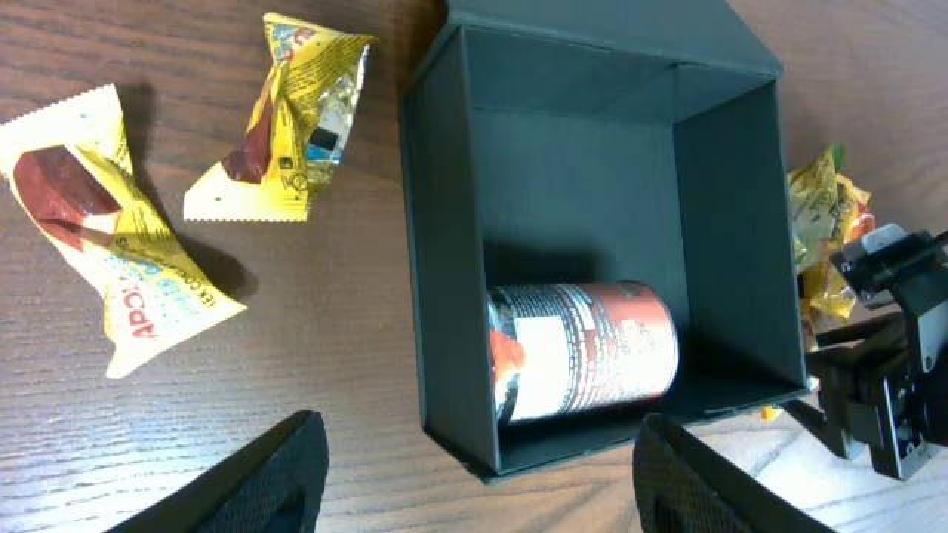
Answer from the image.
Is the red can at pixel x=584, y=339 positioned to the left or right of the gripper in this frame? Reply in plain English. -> Compared with the jaws, the red can at pixel x=584, y=339 is off to the right.
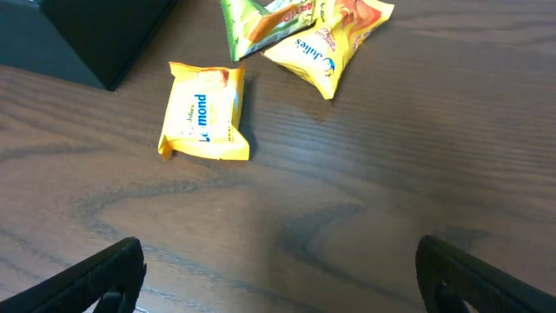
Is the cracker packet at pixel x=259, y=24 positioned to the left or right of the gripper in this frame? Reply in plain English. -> Compared with the jaws, the cracker packet at pixel x=259, y=24 is off to the left.
